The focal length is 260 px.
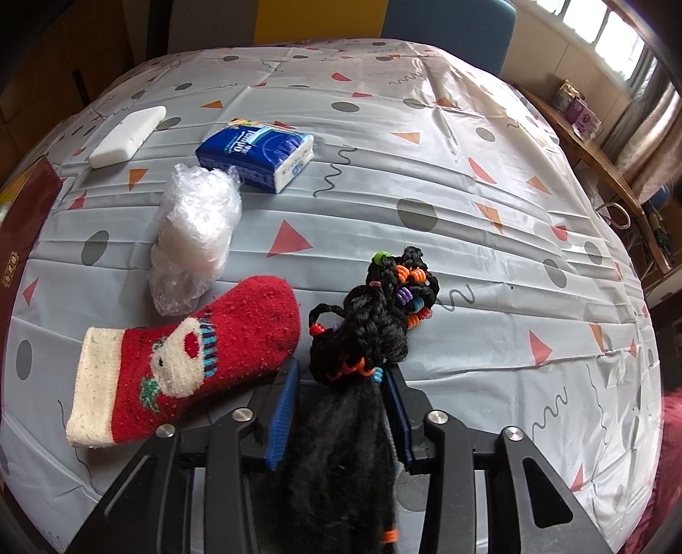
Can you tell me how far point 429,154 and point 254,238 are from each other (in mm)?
178

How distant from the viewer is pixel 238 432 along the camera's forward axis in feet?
0.220

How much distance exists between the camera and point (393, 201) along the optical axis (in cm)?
17.5

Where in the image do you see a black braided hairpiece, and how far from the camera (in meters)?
(375, 315), 0.100 meters

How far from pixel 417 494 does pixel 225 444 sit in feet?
0.330

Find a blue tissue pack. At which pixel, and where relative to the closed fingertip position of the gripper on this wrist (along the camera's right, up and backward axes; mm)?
(256, 149), offset (-56, 135, -20)

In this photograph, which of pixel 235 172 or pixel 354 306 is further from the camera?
pixel 235 172

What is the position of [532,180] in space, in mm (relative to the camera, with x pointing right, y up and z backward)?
(228, 138, -224)

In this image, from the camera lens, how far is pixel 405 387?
3.72 inches

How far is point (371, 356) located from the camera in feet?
0.314

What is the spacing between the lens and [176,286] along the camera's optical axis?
0.377ft

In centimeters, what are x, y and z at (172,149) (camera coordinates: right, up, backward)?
(-15.6, 13.8, -17.9)

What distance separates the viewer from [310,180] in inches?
6.90

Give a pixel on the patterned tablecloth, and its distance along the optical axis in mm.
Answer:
(490,256), 168 mm

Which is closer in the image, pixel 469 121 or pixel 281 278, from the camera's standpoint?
pixel 281 278

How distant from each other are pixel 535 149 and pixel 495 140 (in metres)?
0.062

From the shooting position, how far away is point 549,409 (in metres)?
0.125

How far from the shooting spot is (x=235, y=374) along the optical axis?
9.7 cm

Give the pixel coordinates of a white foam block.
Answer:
[128, 137]

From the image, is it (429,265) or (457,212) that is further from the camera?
(457,212)

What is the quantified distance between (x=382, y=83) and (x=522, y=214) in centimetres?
26.5
